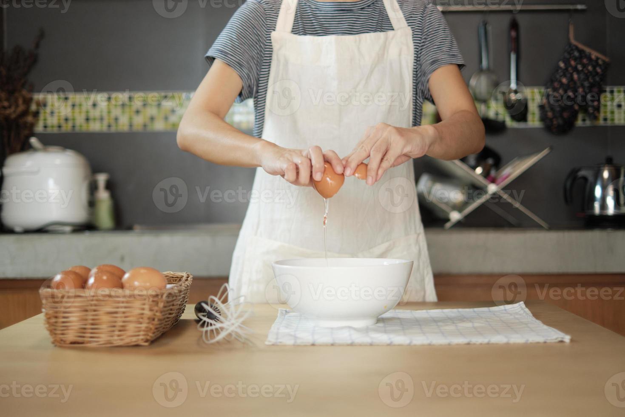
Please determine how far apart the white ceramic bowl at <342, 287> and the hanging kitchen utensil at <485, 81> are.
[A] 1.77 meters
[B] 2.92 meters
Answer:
[A] 1.77 meters
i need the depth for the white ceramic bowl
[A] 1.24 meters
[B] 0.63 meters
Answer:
[A] 1.24 meters
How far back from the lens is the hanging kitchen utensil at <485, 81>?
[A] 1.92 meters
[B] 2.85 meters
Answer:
[B] 2.85 meters
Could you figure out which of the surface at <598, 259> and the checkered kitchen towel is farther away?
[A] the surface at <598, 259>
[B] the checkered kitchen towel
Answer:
[A] the surface at <598, 259>
